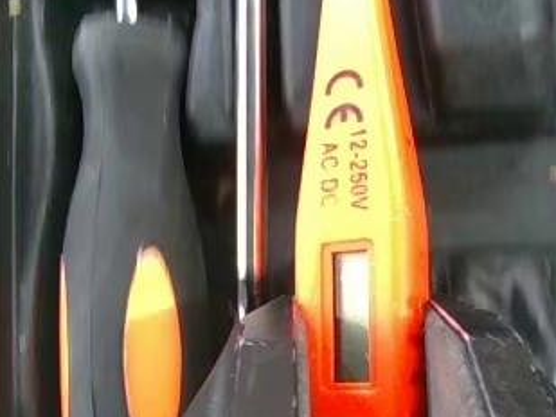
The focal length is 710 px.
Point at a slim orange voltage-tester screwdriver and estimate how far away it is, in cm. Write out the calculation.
Position in the image: (348, 209)
Edge pixels: (295, 279), (428, 277)
Apparent size = sqrt((428 - 295)^2 + (279 - 277)^2) = 133 px
True size: about 1.8 cm
Depth = focal length * true size / apparent size = 710 * 1.8 / 133 = 9.6 cm
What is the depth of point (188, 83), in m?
0.112
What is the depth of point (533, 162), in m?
0.109
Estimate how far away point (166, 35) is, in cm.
11.1
